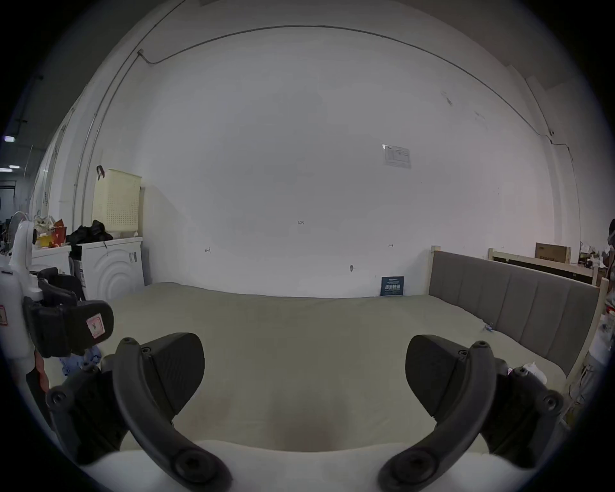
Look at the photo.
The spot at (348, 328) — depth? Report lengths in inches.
Approximately 28 inches.
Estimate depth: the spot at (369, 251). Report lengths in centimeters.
Approximately 115 centimeters.
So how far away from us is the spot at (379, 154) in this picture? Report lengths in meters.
Approximately 1.10 meters.
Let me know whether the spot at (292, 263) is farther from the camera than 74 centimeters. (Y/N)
Y.
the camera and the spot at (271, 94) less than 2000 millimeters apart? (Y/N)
Y.
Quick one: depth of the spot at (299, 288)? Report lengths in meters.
Approximately 1.16 meters.
